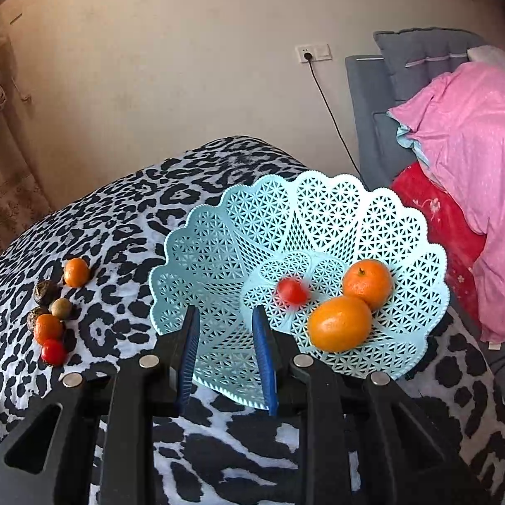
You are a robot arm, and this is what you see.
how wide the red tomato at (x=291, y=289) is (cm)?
2.6
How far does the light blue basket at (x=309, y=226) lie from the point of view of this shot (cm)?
24.3
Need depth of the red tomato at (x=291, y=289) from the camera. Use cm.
18.5
